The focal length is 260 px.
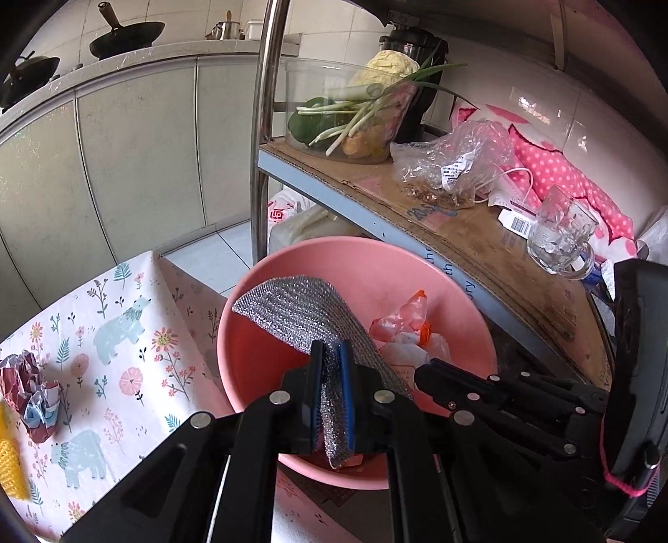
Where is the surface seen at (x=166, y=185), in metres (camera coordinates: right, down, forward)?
(-0.565, -0.335, 0.700)

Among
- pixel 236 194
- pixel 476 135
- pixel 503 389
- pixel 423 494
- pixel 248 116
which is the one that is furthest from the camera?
pixel 236 194

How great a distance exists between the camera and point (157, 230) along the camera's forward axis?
77.3 cm

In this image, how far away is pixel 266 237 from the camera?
1.849ft

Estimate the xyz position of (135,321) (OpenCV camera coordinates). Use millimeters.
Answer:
(-154, 29, 158)

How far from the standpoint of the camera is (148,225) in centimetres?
73.3

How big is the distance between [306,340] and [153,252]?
0.184 meters

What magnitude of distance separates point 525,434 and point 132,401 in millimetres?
221

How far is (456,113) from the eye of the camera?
1.332 ft

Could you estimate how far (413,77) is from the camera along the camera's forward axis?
28.1cm

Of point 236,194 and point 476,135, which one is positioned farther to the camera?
point 236,194

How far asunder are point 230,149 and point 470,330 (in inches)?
36.80

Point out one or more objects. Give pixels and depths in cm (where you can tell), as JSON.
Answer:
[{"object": "crumpled red wrapper", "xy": [29, 389]}, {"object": "vegetable tub", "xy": [355, 113], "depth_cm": 30.6}, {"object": "steel post", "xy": [263, 125], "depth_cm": 38.4}, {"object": "pink plastic basin", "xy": [376, 247], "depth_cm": 26.3}, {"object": "floral cloth", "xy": [125, 334], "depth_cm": 15.1}, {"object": "silver mesh scouring cloth", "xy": [301, 309]}]

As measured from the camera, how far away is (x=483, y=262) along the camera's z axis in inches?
8.89

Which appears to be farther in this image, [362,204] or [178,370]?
[362,204]

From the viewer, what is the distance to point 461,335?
227 mm

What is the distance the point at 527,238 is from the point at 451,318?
0.165 m

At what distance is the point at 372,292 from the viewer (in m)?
0.298
